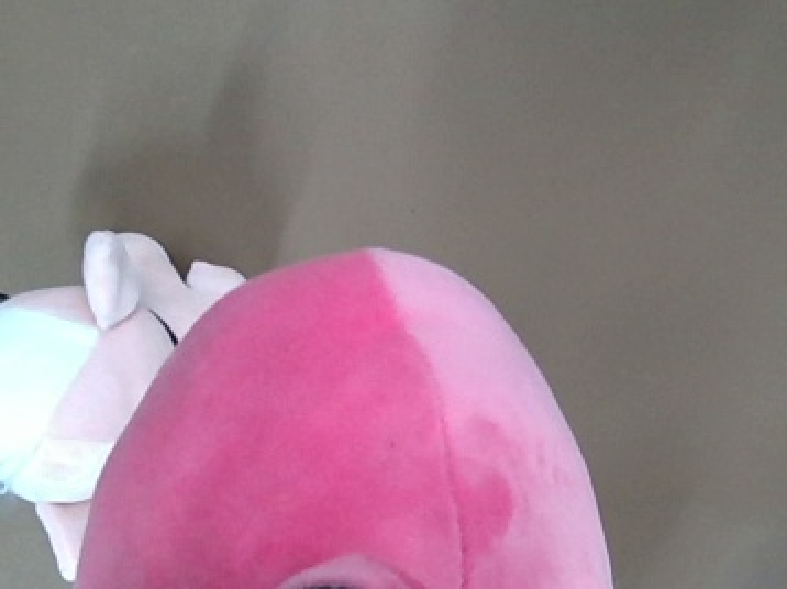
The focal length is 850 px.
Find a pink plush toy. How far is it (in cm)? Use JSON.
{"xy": [344, 484], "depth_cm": 15.5}
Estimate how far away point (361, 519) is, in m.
0.151
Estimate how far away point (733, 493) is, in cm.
64.3
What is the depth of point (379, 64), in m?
0.500
